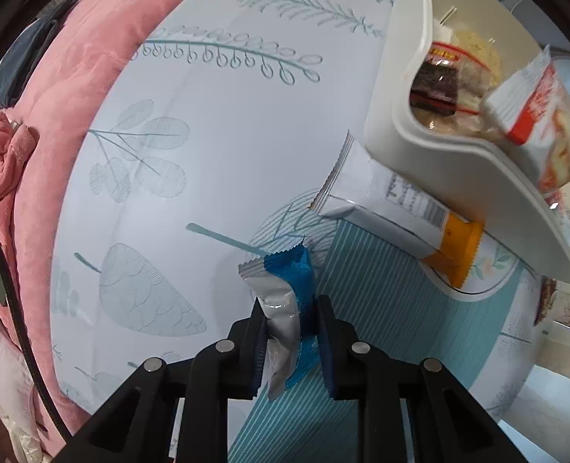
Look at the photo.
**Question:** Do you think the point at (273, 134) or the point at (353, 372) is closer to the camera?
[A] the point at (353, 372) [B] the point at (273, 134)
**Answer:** [A] the point at (353, 372)

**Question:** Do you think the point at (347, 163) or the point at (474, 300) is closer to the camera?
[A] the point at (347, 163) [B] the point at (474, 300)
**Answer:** [A] the point at (347, 163)

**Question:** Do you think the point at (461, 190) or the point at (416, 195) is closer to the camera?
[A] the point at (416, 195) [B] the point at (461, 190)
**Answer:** [B] the point at (461, 190)

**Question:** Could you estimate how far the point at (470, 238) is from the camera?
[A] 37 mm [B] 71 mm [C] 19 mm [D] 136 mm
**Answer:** [D] 136 mm

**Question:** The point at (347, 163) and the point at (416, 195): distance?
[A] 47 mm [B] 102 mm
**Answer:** [A] 47 mm

